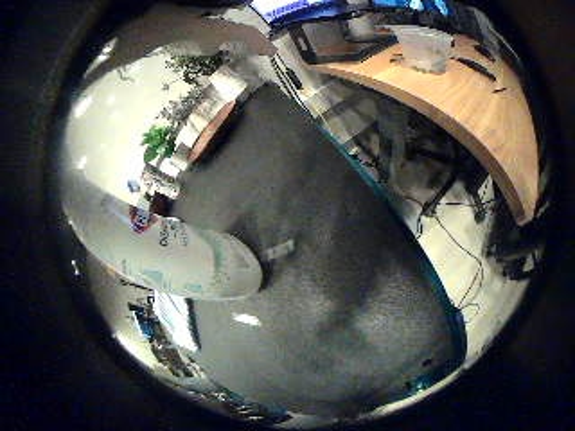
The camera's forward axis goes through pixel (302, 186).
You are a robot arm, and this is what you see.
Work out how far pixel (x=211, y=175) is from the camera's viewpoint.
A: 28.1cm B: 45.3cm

A: 28.1cm

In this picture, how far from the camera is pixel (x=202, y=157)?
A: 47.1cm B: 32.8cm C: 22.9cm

B: 32.8cm

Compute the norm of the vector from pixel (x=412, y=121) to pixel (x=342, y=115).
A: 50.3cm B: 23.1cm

A: 50.3cm

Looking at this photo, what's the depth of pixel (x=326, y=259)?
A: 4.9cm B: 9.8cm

B: 9.8cm

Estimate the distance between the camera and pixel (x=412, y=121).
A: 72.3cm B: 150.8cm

A: 72.3cm

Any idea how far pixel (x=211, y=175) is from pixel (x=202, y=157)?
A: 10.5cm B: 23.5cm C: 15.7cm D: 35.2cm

A: 10.5cm

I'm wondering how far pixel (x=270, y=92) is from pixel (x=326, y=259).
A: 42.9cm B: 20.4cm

A: 42.9cm

